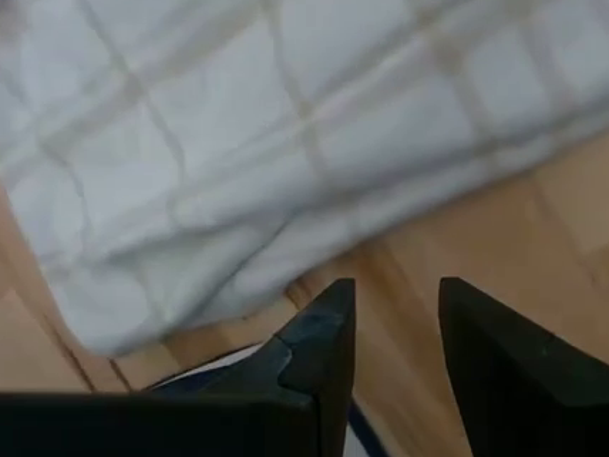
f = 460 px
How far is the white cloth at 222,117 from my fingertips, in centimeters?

15 centimeters.

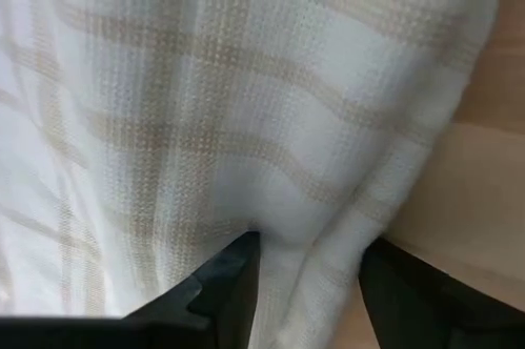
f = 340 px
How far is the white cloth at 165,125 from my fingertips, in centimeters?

6 centimeters.

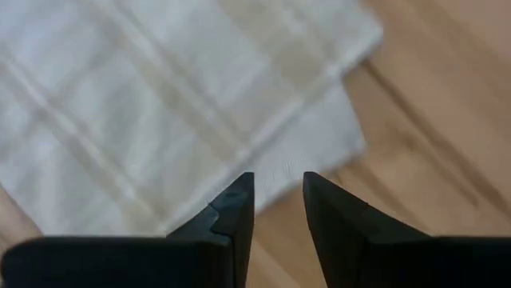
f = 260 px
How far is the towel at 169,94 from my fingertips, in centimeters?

11 centimeters.

